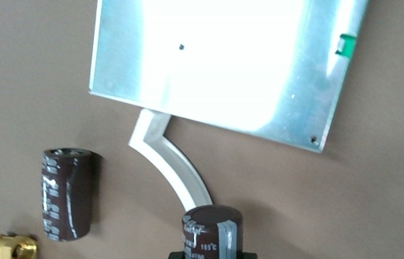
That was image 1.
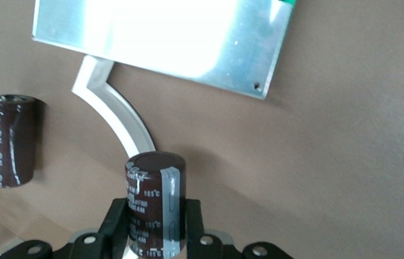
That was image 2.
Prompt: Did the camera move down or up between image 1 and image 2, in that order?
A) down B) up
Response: A

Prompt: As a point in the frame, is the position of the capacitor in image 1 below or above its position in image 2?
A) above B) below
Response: B

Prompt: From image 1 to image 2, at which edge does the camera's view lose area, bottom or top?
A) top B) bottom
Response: A

